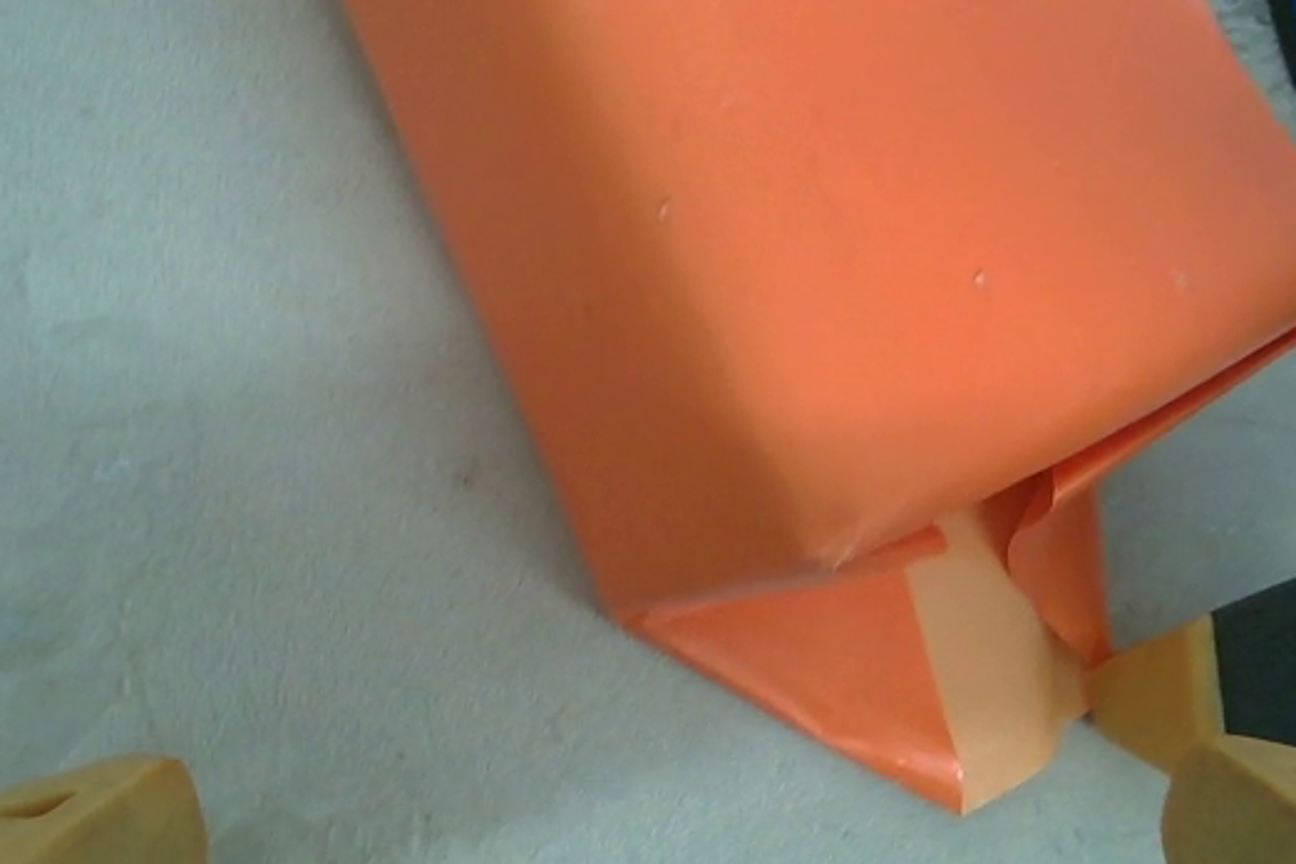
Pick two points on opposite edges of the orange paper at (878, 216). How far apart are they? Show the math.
Physical size ≈ 15.4 cm
Endpoints: (509, 377), (1235, 62)
Size in pixels = √((1235 - 509)² + (377 - 62)²) = 791 px
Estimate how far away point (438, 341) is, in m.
0.183
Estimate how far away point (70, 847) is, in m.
0.076
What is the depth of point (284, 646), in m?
0.157
